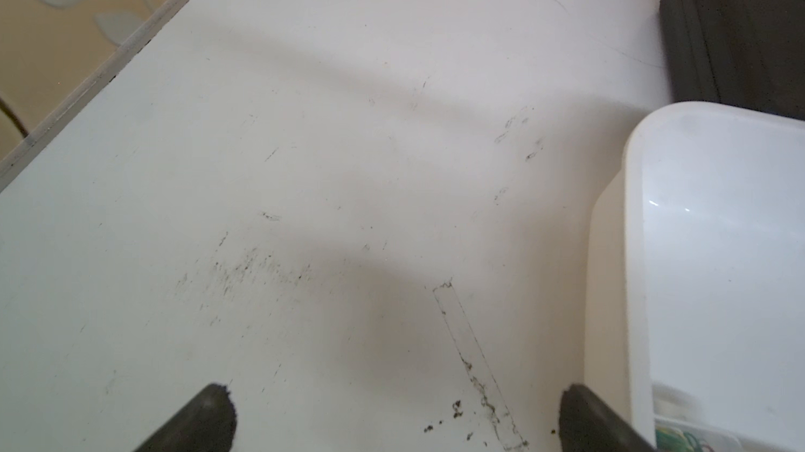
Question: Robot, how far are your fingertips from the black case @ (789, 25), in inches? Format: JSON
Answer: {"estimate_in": 12.8}

